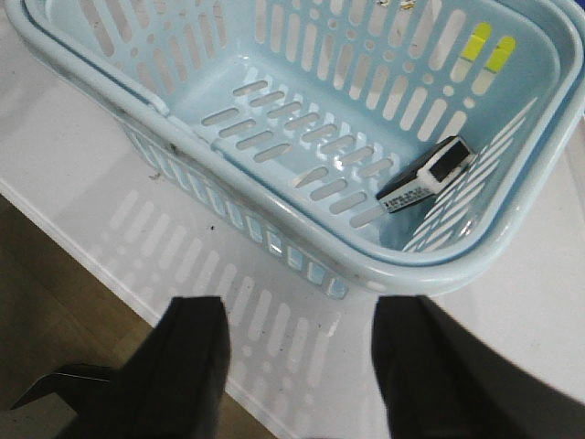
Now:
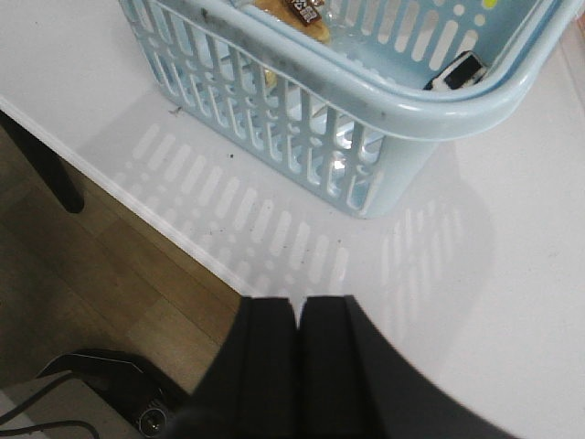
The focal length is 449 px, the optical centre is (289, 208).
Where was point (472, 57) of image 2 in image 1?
[459, 143]
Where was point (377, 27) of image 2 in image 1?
[366, 95]
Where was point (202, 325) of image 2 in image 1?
hidden
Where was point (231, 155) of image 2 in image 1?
[212, 227]
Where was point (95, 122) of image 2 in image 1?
[72, 187]
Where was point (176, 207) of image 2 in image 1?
[153, 284]
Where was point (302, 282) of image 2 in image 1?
[279, 370]
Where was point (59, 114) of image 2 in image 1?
[35, 178]
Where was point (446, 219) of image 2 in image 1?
hidden
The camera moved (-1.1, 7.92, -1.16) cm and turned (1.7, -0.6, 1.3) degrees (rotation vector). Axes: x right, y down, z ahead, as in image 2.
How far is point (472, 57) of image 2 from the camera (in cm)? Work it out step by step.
Match in image 1: (459, 143)
Lens distortion: small
Without the rotation = (459, 143) rotated by (-1.7, 0.6, -1.3) degrees = (462, 152)
Disparity in y = 152 − 57 = 95 px
Pixels from centre = 152 − 208 = -56 px
Depth = (focal length × move down − pixels from centre × move ahead) / disparity = (449 × 7.92 − (-56) × (-1.16)) / 95 = (3556.08 − 64.96) / 95 = 3491.12 / 95 = 36.7 cm
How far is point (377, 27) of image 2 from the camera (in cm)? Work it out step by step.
Match in image 1: (366, 95)
Lens distortion: small
Without the rotation = (366, 95) rotated by (-1.7, 0.6, -1.3) degrees = (368, 107)
Disparity in y = 107 − 27 = 80 px
Pixels from centre = 107 − 208 = -101 px
Depth = (focal length × move down − pixels from centre × move ahead) / disparity = (449 × 7.92 − (-101) × (-1.16)) / 80 = (3556.08 − 117.16) / 80 = 3438.92 / 80 = 43.0 cm
